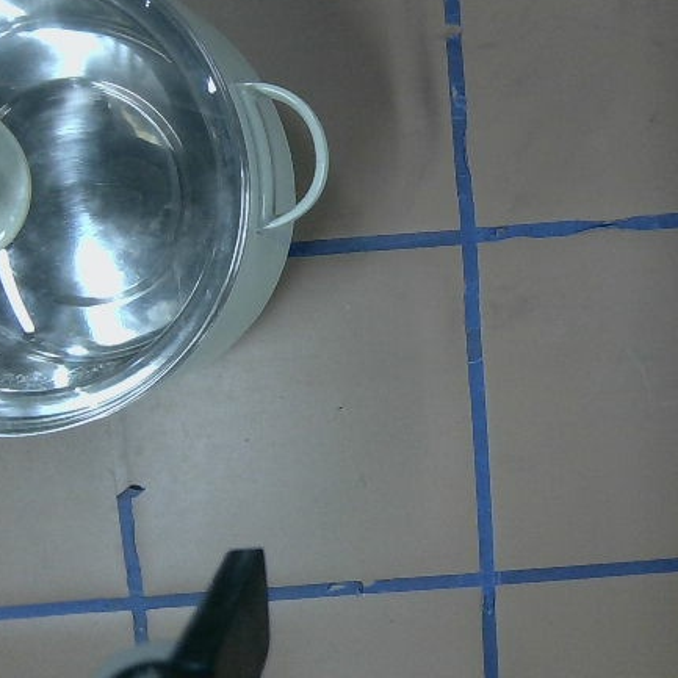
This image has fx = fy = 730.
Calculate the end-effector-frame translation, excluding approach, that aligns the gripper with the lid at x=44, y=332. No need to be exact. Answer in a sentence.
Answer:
Go 232 millimetres left and 10 millimetres up.
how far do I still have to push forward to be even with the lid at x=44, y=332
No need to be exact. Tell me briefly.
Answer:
Something like 269 millimetres.
